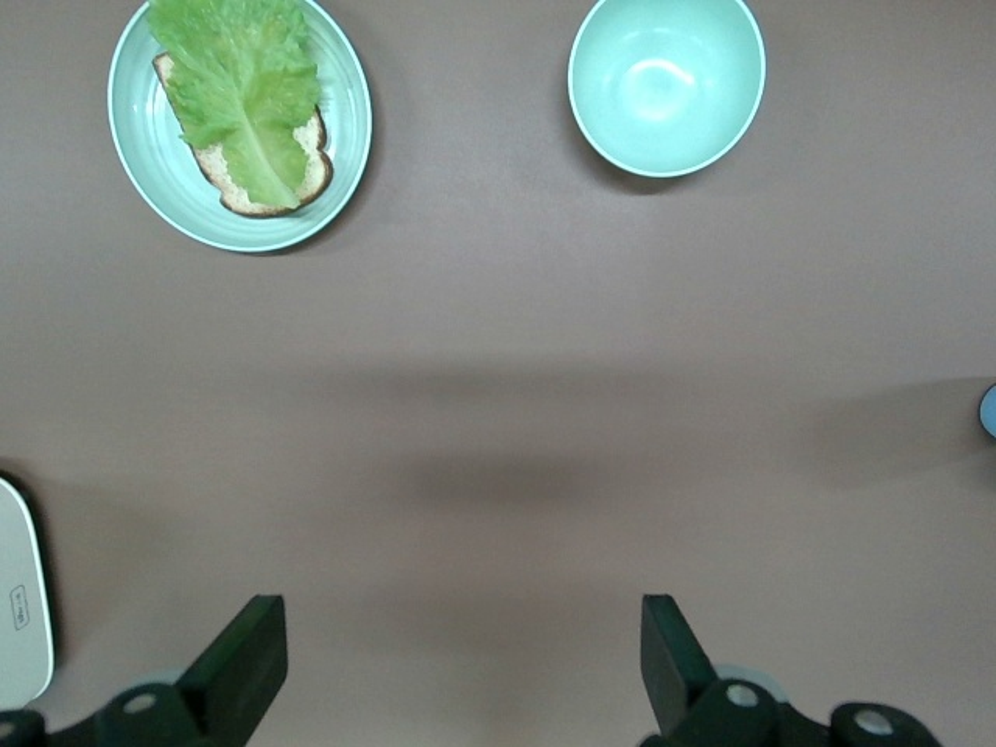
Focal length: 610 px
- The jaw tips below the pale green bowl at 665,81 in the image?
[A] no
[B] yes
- [B] yes
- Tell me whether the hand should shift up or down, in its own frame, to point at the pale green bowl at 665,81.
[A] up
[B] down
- [A] up
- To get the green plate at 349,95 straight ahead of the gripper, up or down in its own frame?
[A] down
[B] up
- [B] up
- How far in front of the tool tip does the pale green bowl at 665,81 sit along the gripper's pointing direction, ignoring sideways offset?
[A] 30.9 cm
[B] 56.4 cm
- [A] 30.9 cm
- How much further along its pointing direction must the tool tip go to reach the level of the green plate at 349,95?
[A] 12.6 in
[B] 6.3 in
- [A] 12.6 in
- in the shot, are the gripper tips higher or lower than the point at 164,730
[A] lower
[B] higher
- [B] higher
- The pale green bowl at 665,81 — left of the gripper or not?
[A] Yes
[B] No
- [B] No
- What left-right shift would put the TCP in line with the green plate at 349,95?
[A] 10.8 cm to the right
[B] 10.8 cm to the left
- [B] 10.8 cm to the left
